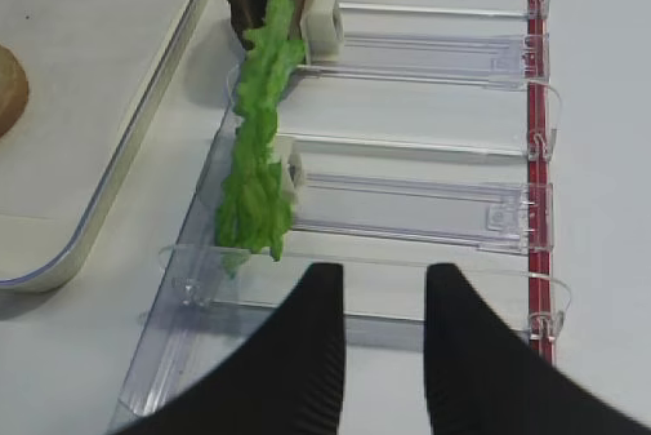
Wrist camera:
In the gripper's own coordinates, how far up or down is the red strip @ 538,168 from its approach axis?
down by 6.1 cm
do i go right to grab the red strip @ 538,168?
yes
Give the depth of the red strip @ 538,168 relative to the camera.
34.6 cm
